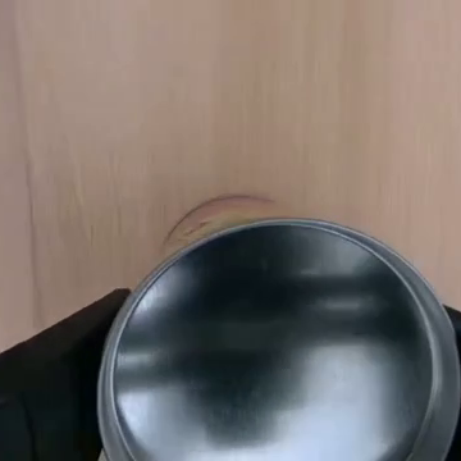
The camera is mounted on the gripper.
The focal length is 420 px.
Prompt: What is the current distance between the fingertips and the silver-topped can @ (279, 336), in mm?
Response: 25 mm from the fingertips.

